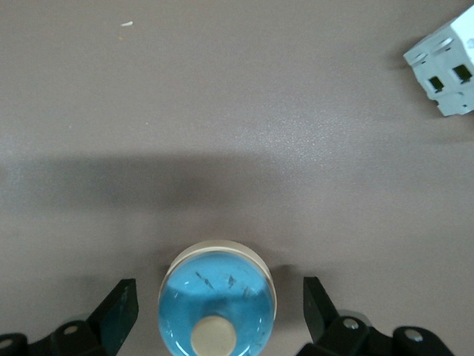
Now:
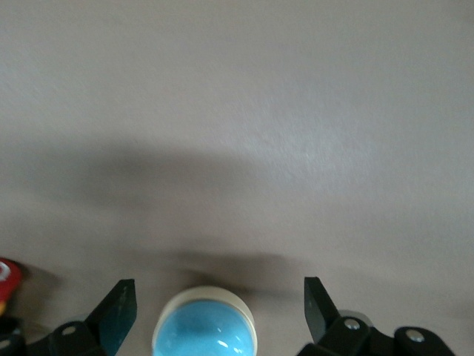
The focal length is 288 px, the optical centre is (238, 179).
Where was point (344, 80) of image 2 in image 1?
[265, 221]
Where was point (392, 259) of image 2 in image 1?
out of view
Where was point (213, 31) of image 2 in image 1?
[111, 213]
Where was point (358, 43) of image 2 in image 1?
[269, 177]
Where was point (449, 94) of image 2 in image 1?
[387, 199]
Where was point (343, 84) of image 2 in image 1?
[264, 225]
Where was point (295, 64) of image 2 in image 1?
[206, 221]
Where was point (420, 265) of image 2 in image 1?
out of view
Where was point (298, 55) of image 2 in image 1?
[206, 210]
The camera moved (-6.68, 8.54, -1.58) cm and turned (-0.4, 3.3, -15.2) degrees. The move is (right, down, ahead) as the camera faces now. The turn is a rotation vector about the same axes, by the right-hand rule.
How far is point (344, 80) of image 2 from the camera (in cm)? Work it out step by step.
Match in image 1: (265, 221)
Lens distortion: small
Corrected for the turn = (265, 221) rotated by (0.4, -3.3, 15.2) degrees = (237, 222)
Disparity in y = 222 - 80 = 142 px
Pixels from centre = 222 - 179 = 43 px
Depth = (focal length × move down - pixels from centre × move ahead) / disparity = (288 × 8.54 - 43 × (-1.58)) / 142 = (2459.52 - (-67.94)) / 142 = 2527.46 / 142 = 17.8 cm
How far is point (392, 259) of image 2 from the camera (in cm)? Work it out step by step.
Match in image 1: out of view, so can't triangulate
Depth ≈ 18.9 cm
